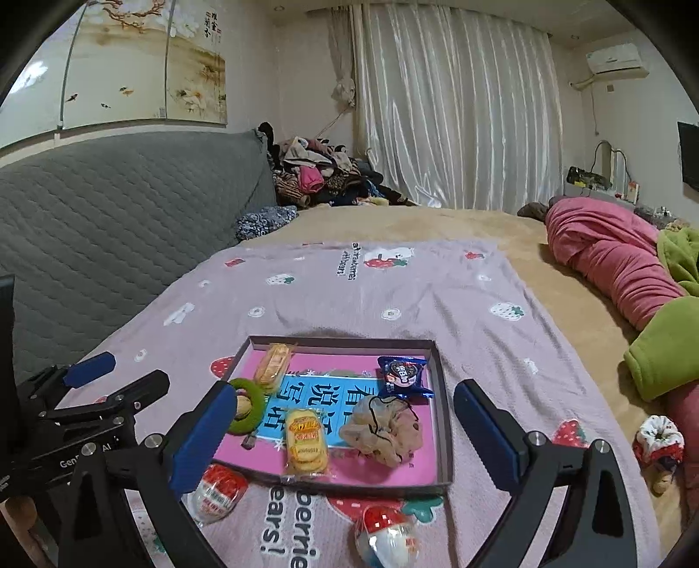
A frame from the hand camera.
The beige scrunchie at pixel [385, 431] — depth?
24.6 centimetres
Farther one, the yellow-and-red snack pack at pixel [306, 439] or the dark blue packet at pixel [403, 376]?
the dark blue packet
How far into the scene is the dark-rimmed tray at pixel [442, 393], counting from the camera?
31.3 centimetres
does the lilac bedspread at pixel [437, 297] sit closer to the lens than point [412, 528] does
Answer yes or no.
no
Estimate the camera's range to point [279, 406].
34.1 centimetres
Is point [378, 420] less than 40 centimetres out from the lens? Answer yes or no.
yes
